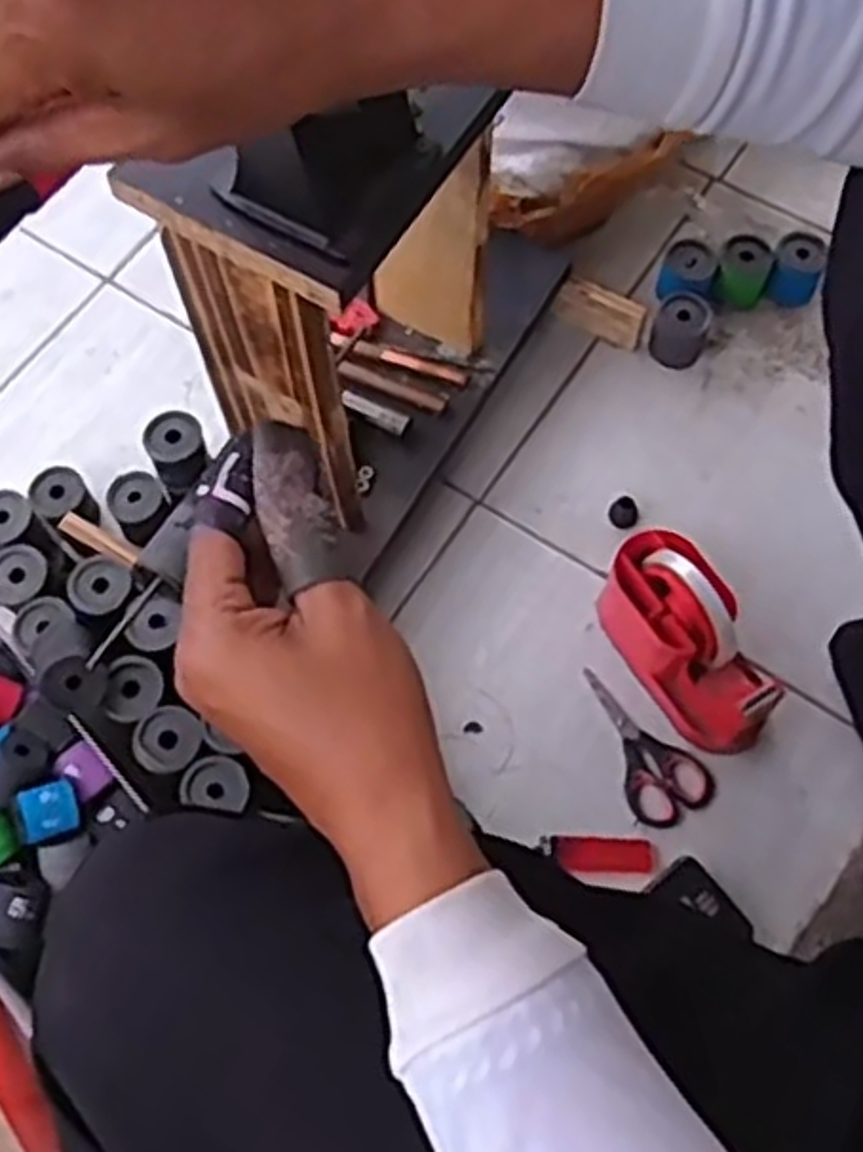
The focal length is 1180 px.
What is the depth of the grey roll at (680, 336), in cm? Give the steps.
Edges: (681, 293), (680, 370)
Real size ~ 6.4 cm
Size in pixels = sqrt((681 - 680)**2 + (370 - 293)**2) = 77 px
Distance from the camera = focal length * real size / size in pixels = 1180 * 6.4 / 77 = 98.1 cm
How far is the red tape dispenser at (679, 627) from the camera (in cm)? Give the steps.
Edges: (621, 544), (759, 735)
Real size ~ 16.6 cm
Size in pixels = sqrt((759 - 621)**2 + (735 - 544)**2) = 236 px
Distance from the camera = focal length * real size / size in pixels = 1180 * 16.6 / 236 = 83.0 cm
